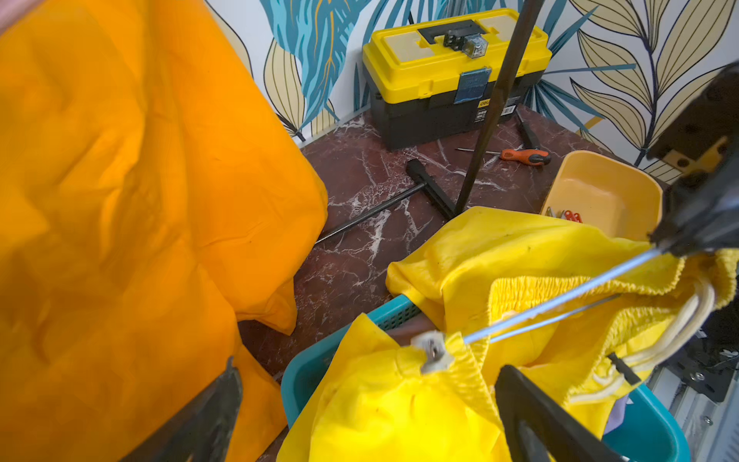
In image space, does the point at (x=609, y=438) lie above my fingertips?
no
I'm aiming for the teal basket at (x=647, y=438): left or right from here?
right
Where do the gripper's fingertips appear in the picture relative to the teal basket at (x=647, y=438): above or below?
above
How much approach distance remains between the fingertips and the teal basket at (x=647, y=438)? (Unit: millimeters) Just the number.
85
